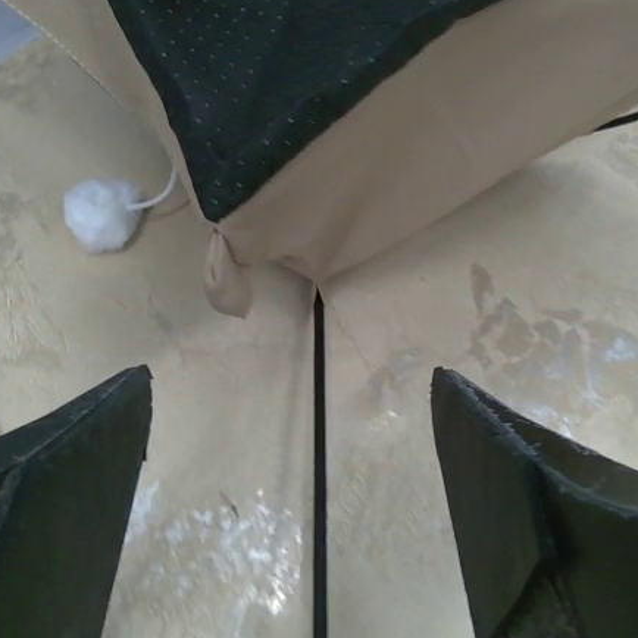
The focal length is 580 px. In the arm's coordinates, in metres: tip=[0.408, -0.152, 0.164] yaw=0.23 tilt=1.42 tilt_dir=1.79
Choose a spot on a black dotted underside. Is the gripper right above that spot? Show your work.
Black dotted underside: pixel (260, 37)
Where the gripper would land: (281, 513)
Offset right in the picture ≈ -0.013 m
Offset up in the picture ≈ 0.105 m
Picture right, in the arm's axes = (cos(yaw), sin(yaw)) = (cos(0.23), sin(0.23)) = (0.974, 0.228)
Picture up, in the arm's axes = (-sin(yaw), cos(yaw)) = (-0.228, 0.974)
Move = offset right × picture right + offset up × picture up = -0.013 × (0.974, 0.228) + 0.105 × (-0.228, 0.974) = (-0.037, 0.099) m
Target = tip + move = (0.408, -0.152) + (-0.037, 0.099) = (0.371, -0.053) m
Length of the move = √((-0.037)² + 0.099²) = 0.106 m
Lined up (within 0.02 m)? 0.106 ≥ 0.02, so no
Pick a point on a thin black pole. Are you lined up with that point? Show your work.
Thin black pole: pixel (319, 603)
Where the gripper would land: (281, 513)
Offset right in the picture ≈ 0.018 m
Offset up in the picture ≈ -0.038 m
Picture right, in the arm's axes = (cos(yaw), sin(yaw)) = (cos(0.23), sin(0.23)) = (0.974, 0.228)
Picture up, in the arm's axes = (-sin(yaw), cos(yaw)) = (-0.228, 0.974)
Move = offset right × picture right + offset up × picture up = 0.018 × (0.974, 0.228) + (-0.038) × (-0.228, 0.974) = (0.026, -0.033) m
Target = tip + move = (0.408, -0.152) + (0.026, -0.033) = (0.434, -0.185) m
Length of the move = √(0.026² + (-0.033)²) = 0.042 m
Lined up (within 0.02 m)? 0.042 ≥ 0.02, so no
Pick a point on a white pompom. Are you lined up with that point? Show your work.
White pompom: pixel (100, 215)
Where the gripper would land: (281, 513)
Offset right in the picture ≈ -0.112 m
Offset up in the picture ≈ 0.161 m
Picture right, in the arm's axes = (cos(yaw), sin(yaw)) = (cos(0.23), sin(0.23)) = (0.974, 0.228)
Picture up, in the arm's axes = (-sin(yaw), cos(yaw)) = (-0.228, 0.974)
Move = offset right × picture right + offset up × picture up = -0.112 × (0.974, 0.228) + 0.161 × (-0.228, 0.974) = (-0.146, 0.131) m
Target = tip + move = (0.408, -0.152) + (-0.146, 0.131) = (0.262, -0.021) m
Length of the move = √((-0.146)² + 0.131²) = 0.196 m
Lined up (within 0.02 m)? 0.196 ≥ 0.02, so no
